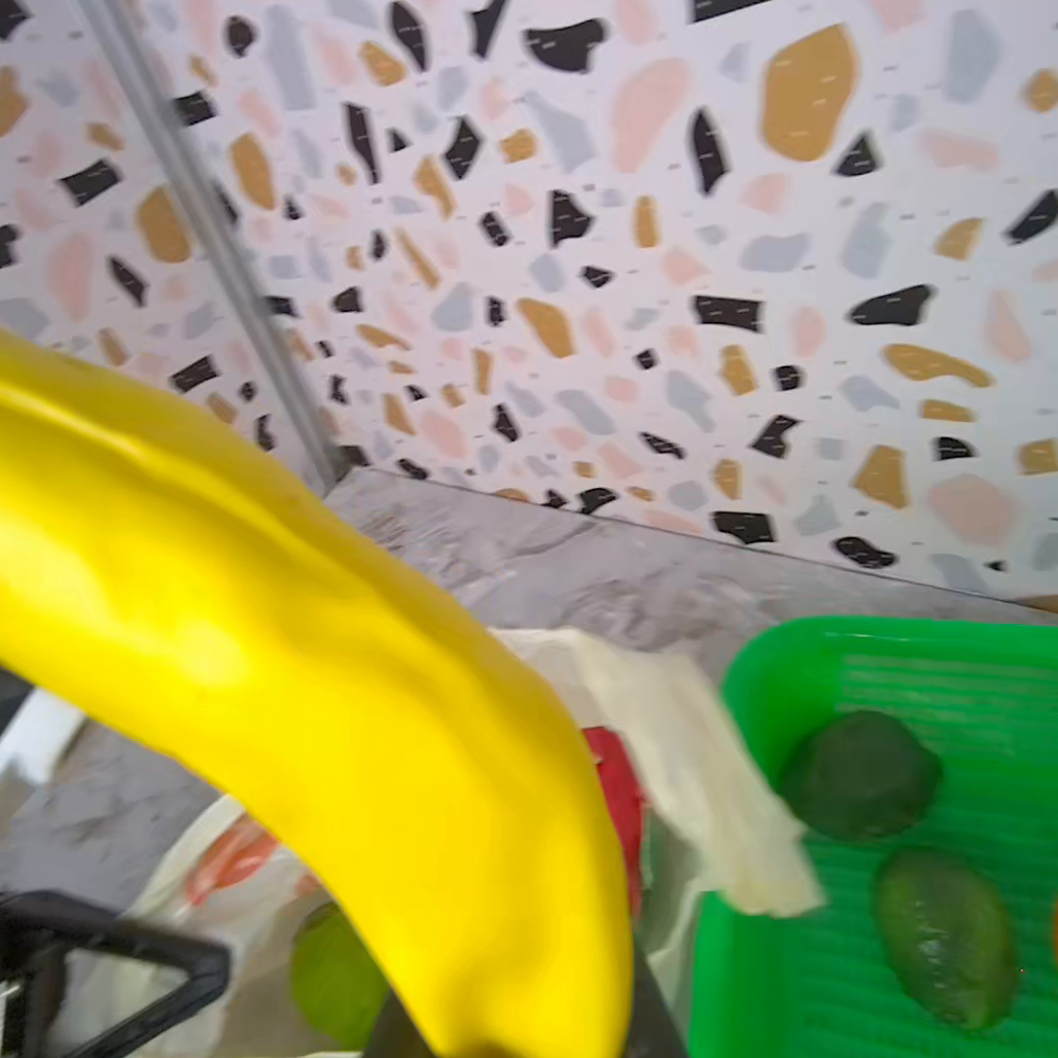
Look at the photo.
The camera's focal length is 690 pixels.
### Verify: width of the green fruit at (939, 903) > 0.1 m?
No

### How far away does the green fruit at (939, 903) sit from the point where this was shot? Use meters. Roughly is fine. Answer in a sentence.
It's about 0.34 m away.

